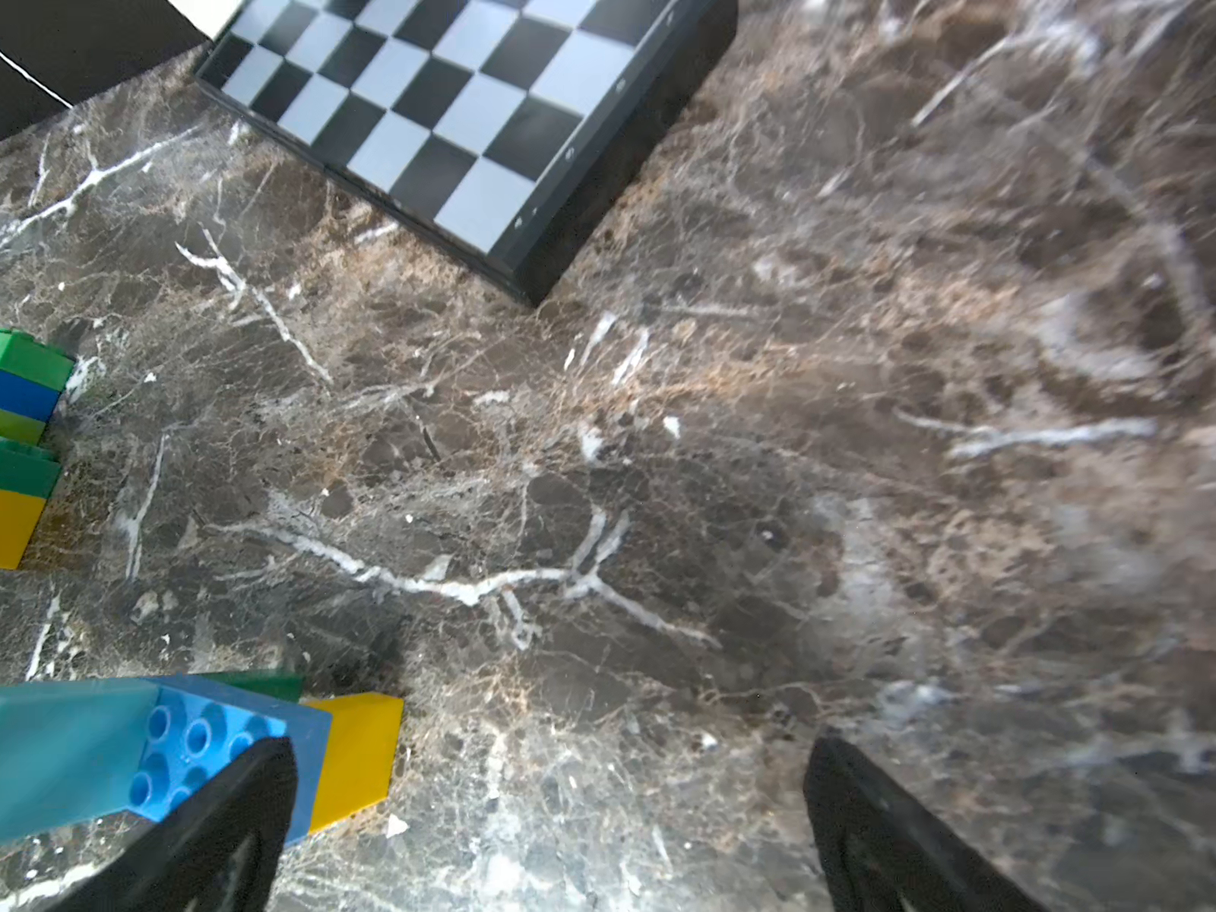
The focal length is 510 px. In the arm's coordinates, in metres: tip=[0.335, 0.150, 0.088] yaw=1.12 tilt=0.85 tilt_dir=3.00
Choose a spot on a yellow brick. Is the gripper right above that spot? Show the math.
Yellow brick: at (352, 757)
Where the gripper would land: (629, 719)
Error right in the image ≈ -0.086 m
Error up in the image ≈ -0.012 m
Image right, in the arm's axes = (cos(yaw), sin(yaw)) = (cos(1.12), sin(1.12)) = (0.436, 0.900)
Image up, in the arm's axes = (-sin(yaw), cos(yaw)) = (-0.900, 0.436)
Move = error right · image right + error up · image up = -0.086 · (0.436, 0.900) + (-0.012) · (-0.900, 0.436) = (-0.027, -0.083) m
Goal = tip + move = (0.335, 0.150) + (-0.027, -0.083) = (0.308, 0.067) m
Length of the move = √((-0.027)² + (-0.083)²) = 0.087 m
Lined up (within 0.02 m)? 0.087 ≥ 0.02, so no
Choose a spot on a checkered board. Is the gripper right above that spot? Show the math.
Checkered board: at (439, 112)
Where the gripper would land: (629, 719)
Error right in the image ≈ -0.067 m
Error up in the image ≈ 0.230 m
Image right, in the arm's axes = (cos(yaw), sin(yaw)) = (cos(1.12), sin(1.12)) = (0.436, 0.900)
Image up, in the arm's axes = (-sin(yaw), cos(yaw)) = (-0.900, 0.436)
Move = error right · image right + error up · image up = -0.067 · (0.436, 0.900) + 0.230 · (-0.900, 0.436) = (-0.236, 0.040) m
Goal = tip + move = (0.335, 0.150) + (-0.236, 0.040) = (0.099, 0.190) m
Length of the move = √((-0.236)² + 0.040²) = 0.239 m
Lined up (within 0.02 m)? 0.239 ≥ 0.02, so no
